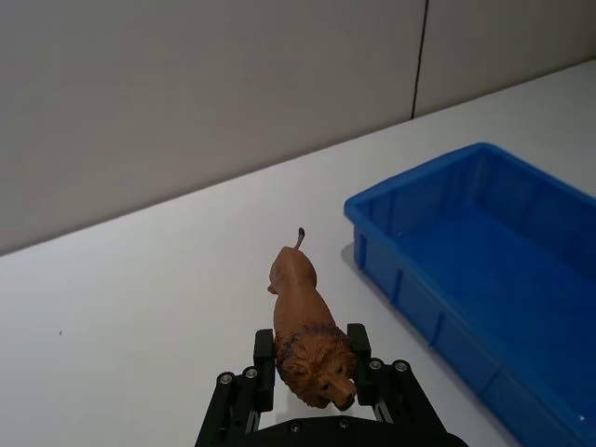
<question>In terms of distance from the camera, does the lion doll located at column 303, row 307 exceed the spot at column 353, row 116?</question>
<answer>no</answer>
<question>What's the range from the camera to the spot at column 403, row 432? (Unit: centimetres)</question>
<answer>Roughly 11.8 centimetres.</answer>
<question>Please tell me the depth of the spot at column 305, row 179 as seen from the camera. (Unit: centimetres)</question>
<answer>Approximately 45.1 centimetres.</answer>
<question>Along the viewing direction, how far away is the spot at column 103, row 367? (Unit: centimetres)</question>
<answer>28.2 centimetres from the camera.</answer>
<question>Depth reading at the spot at column 255, row 271? (Unit: centimetres)</question>
<answer>It's 34.8 centimetres away.</answer>
<question>what is distance of the spot at column 518, row 77 to the camera
(Unit: centimetres)</question>
<answer>60.7 centimetres from the camera.</answer>
<question>How far is the lion doll located at column 303, row 307 located from the spot at column 255, row 271? (Unit: centimetres)</question>
<answer>They're about 18.2 centimetres apart.</answer>
